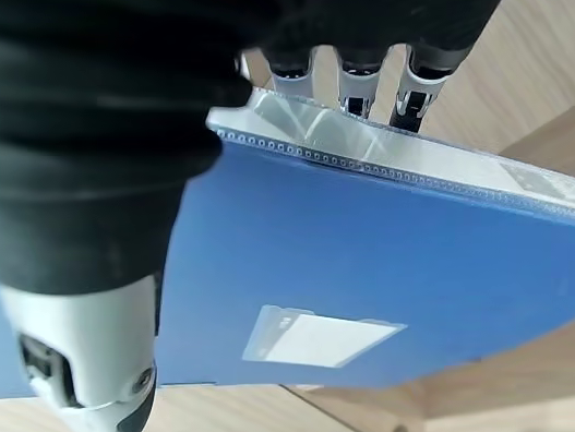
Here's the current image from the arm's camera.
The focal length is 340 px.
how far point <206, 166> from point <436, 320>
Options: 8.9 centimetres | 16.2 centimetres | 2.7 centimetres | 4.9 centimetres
16.2 centimetres
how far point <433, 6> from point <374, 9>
1.3 centimetres
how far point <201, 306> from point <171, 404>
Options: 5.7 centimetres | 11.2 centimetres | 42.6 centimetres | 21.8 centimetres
42.6 centimetres
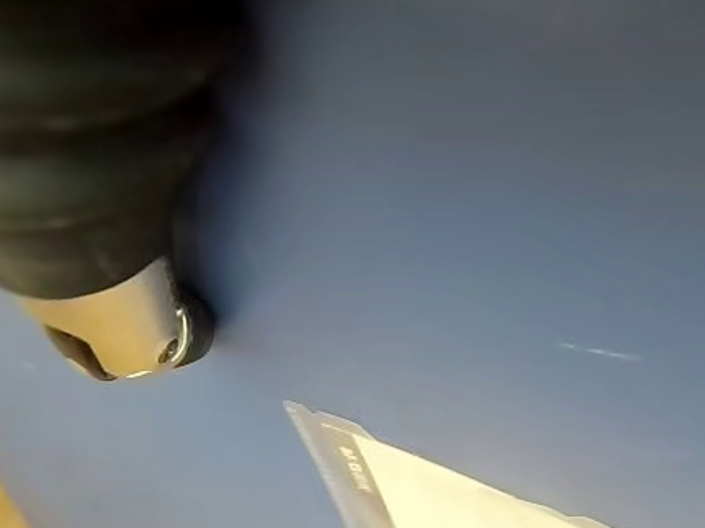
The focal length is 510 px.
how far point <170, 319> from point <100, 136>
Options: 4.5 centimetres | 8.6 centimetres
4.5 centimetres
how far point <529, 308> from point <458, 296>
1.0 centimetres
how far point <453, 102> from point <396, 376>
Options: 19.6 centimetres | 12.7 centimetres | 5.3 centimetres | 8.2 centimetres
5.3 centimetres
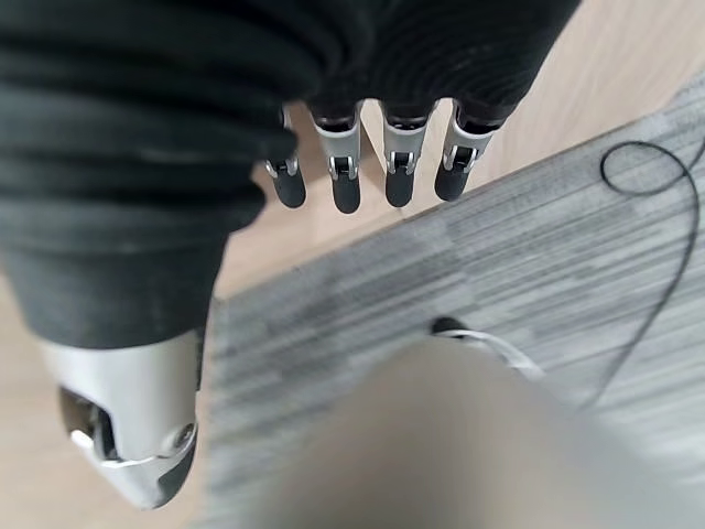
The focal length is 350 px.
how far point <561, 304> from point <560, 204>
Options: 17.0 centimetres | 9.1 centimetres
17.0 centimetres
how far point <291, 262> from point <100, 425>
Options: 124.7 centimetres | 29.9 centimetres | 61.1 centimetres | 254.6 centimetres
61.1 centimetres
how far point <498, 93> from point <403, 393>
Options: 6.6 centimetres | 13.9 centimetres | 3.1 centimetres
13.9 centimetres
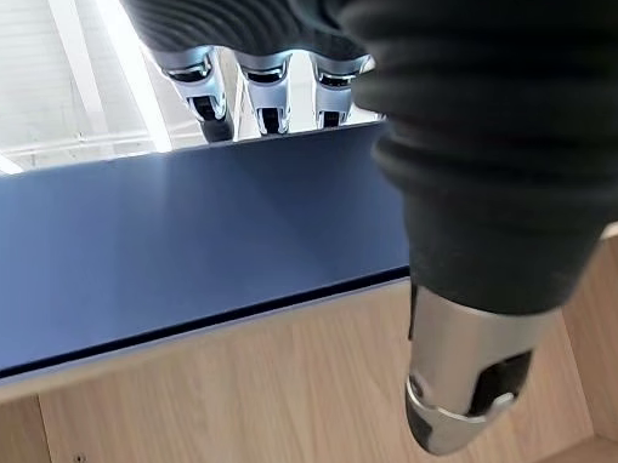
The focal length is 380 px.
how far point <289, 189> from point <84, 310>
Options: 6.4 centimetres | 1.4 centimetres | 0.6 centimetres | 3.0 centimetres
6.4 centimetres
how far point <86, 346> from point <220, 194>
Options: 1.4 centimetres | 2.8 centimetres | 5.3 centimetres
5.3 centimetres
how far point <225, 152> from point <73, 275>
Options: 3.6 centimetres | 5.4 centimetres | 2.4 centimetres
5.4 centimetres
